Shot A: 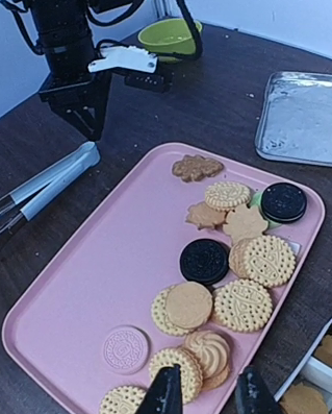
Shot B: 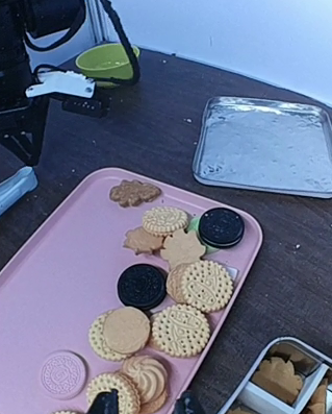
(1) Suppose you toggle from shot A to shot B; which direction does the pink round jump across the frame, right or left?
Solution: left
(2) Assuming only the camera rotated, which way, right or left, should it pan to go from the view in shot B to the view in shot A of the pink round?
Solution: left
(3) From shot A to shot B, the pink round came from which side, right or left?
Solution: right
